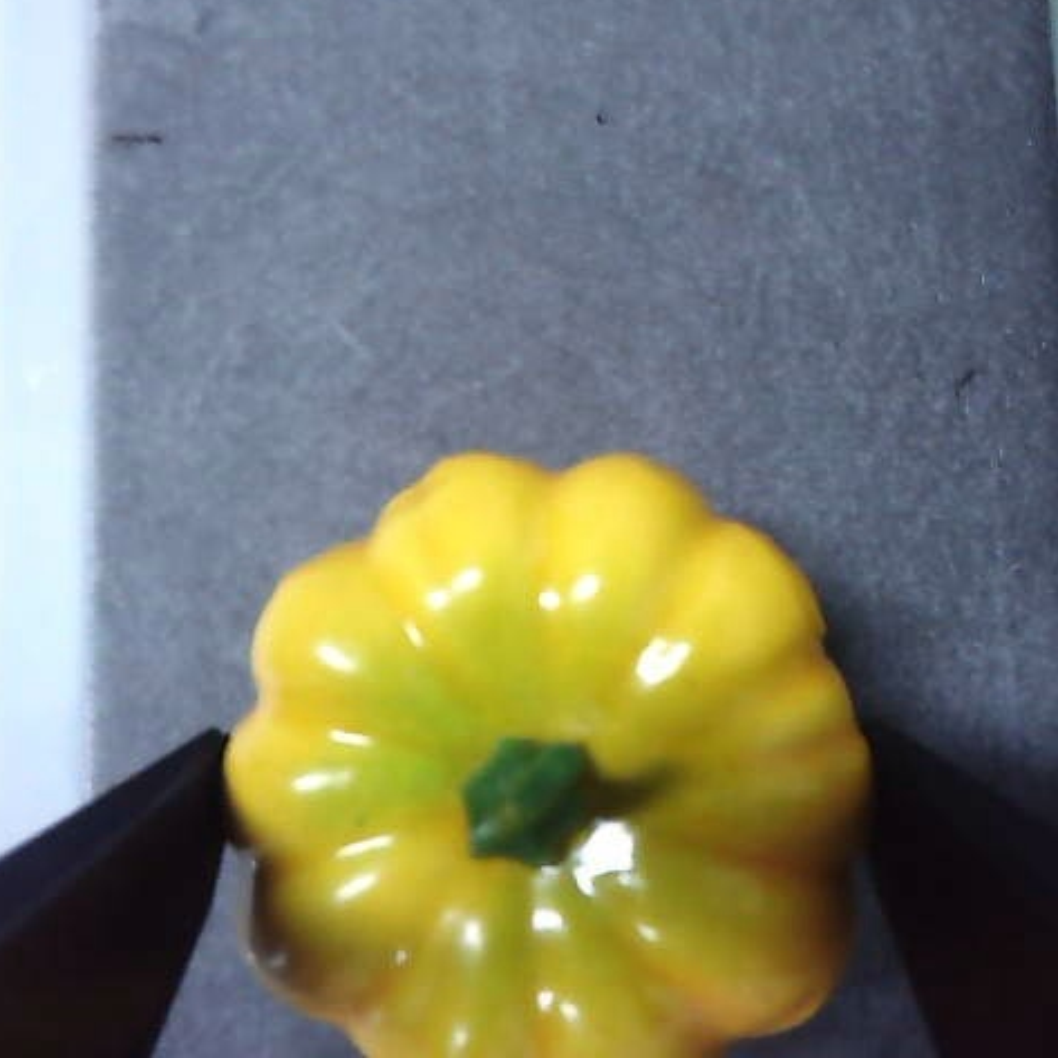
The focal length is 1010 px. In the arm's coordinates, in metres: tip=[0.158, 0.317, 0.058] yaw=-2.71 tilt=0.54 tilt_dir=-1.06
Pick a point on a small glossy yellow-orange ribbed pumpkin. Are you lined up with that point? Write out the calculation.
Small glossy yellow-orange ribbed pumpkin: pixel (546, 745)
Spot straight below the gripper: (549, 760)
Error right in the image ≈ 0.001 m
Error up in the image ≈ 0.003 m
Image right, in the arm's axes = (cos(yaw), sin(yaw)) = (cos(-2.71), sin(-2.71)) = (-0.908, -0.418)
Image up, in the arm's axes = (-sin(yaw), cos(yaw)) = (0.418, -0.908)
Move = error right · image right + error up · image up = 0.001 · (-0.908, -0.418) + 0.003 · (0.418, -0.908) = (0.000, -0.003) m
New position = tip + move = (0.158, 0.317) + (0.000, -0.003) = (0.158, 0.314) m
Distance to move = √(0.000² + (-0.003)²) = 0.003 m
Lined up (within 0.02 m)? 0.003 < 0.02, so yes
